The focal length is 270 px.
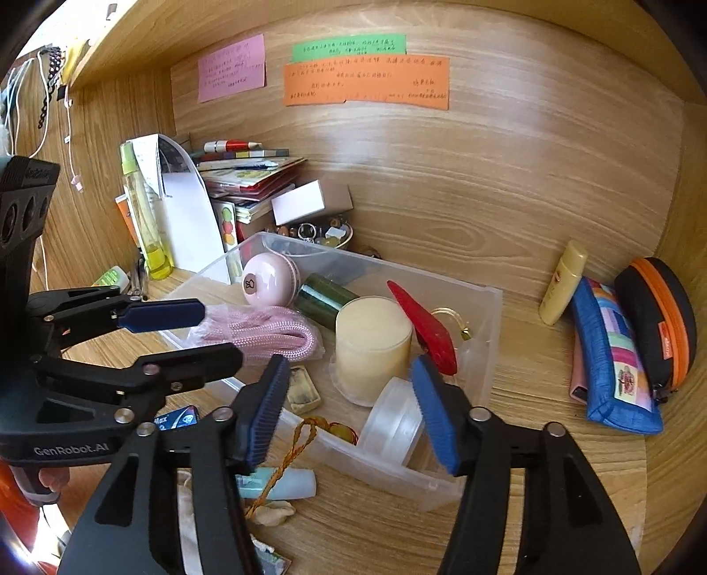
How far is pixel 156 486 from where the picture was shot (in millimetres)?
45

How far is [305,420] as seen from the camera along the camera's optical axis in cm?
12.5

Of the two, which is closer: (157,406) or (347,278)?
(157,406)

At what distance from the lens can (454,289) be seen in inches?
8.56

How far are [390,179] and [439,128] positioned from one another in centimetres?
8.9

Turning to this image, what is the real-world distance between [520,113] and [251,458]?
13.44 inches

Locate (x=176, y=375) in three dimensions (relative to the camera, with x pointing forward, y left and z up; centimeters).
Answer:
(9.4, 7.3, -3.4)

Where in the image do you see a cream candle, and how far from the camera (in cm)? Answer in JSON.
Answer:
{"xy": [371, 340], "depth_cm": 17.5}

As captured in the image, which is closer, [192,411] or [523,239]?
[192,411]

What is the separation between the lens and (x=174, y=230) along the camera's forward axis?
337 mm

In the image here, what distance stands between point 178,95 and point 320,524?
2.044 ft

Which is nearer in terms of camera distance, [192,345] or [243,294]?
[192,345]

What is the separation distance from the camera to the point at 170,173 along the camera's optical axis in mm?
273

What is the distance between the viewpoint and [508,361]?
23.8 cm

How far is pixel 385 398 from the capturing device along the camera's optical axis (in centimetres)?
14.5

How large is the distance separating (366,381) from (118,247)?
466 mm

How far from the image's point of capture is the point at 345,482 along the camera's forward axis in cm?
16.0

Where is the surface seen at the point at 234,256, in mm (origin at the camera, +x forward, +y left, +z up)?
(267, 120, 39)
